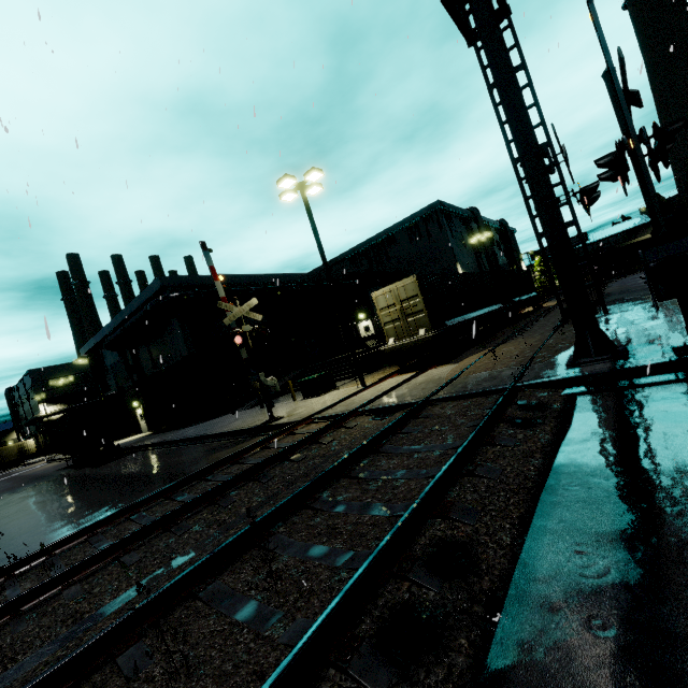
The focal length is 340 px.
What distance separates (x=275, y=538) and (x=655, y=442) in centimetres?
467

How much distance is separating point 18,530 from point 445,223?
1731 inches

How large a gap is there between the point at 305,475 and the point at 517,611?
481 cm

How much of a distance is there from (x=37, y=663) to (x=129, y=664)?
1562 millimetres

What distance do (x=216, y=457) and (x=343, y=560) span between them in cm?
915

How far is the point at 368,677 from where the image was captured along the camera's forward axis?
2160mm

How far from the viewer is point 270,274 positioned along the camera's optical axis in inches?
1246

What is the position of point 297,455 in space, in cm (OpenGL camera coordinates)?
(-106, -252, -779)

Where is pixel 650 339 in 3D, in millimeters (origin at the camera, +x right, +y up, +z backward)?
(7005, 110, -7852)

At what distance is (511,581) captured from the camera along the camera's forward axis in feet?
8.85

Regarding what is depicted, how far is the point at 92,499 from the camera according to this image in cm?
1093

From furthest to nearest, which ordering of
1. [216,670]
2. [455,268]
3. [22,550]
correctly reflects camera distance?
1. [455,268]
2. [22,550]
3. [216,670]

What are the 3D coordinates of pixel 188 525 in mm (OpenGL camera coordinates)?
(-2575, -3003, -5703)

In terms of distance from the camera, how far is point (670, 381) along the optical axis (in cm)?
559

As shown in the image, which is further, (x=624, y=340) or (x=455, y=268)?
(x=455, y=268)

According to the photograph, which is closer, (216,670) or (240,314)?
(216,670)

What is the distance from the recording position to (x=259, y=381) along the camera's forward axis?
13641 mm

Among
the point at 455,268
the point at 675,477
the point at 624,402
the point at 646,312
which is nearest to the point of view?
the point at 675,477

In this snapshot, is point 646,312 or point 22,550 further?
point 646,312

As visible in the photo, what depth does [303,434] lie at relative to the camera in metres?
10.1

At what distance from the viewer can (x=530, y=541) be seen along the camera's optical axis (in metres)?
3.06

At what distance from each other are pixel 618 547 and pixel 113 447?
2828 centimetres

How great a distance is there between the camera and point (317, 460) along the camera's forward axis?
7445mm
